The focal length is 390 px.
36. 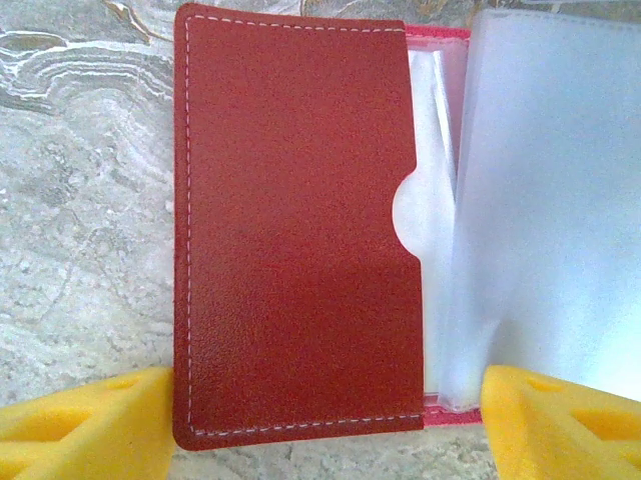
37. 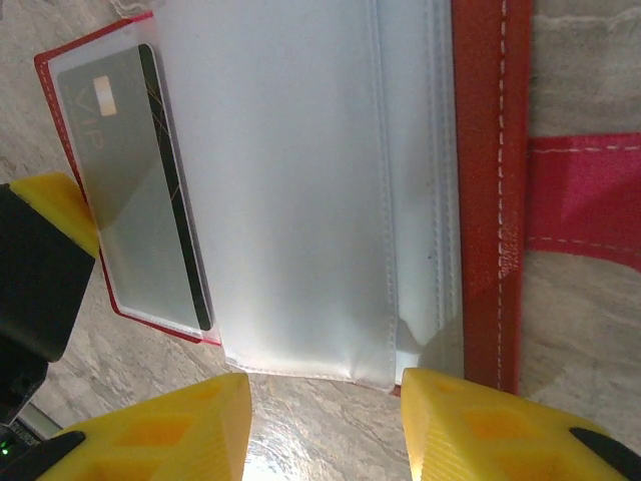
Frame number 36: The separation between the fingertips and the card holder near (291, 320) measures 1.9 cm.
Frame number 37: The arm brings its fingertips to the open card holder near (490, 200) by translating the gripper 3.2 cm right, 4.6 cm up and 0.4 cm forward.
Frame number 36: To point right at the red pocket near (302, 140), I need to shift 0.7 cm left and 5.2 cm up.
